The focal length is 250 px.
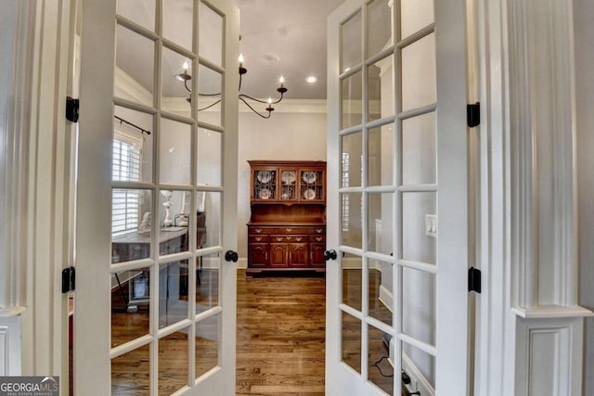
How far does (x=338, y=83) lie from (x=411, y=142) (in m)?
0.58

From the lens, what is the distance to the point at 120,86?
1.07 meters

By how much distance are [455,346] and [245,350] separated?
172 cm

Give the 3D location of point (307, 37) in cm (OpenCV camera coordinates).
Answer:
(12, -174, 276)

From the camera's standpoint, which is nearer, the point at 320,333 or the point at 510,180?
the point at 510,180

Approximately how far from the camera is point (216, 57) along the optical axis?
138cm

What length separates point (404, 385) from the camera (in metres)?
1.24

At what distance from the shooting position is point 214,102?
4.64 ft

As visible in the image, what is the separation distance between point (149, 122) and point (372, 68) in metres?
1.14

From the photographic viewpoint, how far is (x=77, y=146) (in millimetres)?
953

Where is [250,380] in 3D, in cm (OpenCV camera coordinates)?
(-33, 128, 178)

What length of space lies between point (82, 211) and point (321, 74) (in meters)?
3.43

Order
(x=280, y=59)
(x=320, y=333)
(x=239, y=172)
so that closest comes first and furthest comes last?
1. (x=320, y=333)
2. (x=280, y=59)
3. (x=239, y=172)

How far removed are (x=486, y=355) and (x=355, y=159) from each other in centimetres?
99

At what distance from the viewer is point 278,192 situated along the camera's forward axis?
442cm

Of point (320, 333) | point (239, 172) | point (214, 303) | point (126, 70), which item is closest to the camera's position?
point (126, 70)

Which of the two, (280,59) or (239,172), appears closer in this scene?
(280,59)

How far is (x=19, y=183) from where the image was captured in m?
0.83

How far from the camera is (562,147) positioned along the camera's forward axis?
831 millimetres

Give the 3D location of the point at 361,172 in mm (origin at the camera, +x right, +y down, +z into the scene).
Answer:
(350, -141, 1381)

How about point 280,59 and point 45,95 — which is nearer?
point 45,95

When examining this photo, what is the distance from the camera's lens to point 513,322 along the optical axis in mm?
813

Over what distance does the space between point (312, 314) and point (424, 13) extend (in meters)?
2.74
